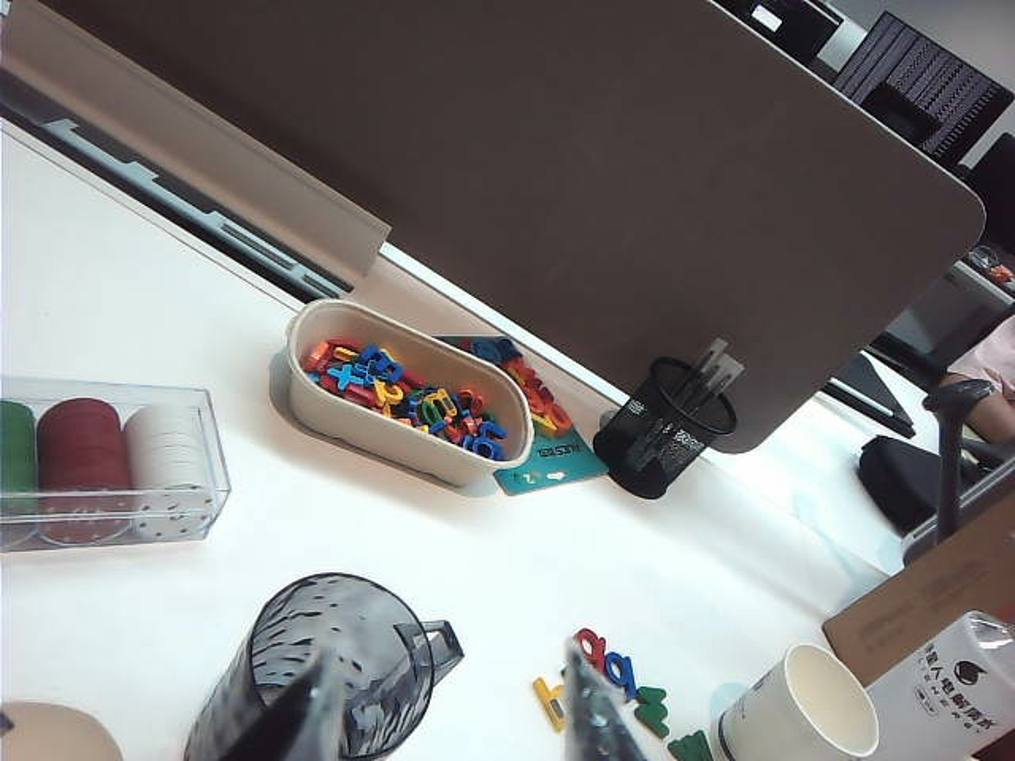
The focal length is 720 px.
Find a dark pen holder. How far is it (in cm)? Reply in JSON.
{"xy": [657, 435], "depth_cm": 62.5}
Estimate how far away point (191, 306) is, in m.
0.524
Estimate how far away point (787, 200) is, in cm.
60.1
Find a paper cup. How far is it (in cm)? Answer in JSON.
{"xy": [827, 701], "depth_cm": 46.8}
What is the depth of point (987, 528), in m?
0.560
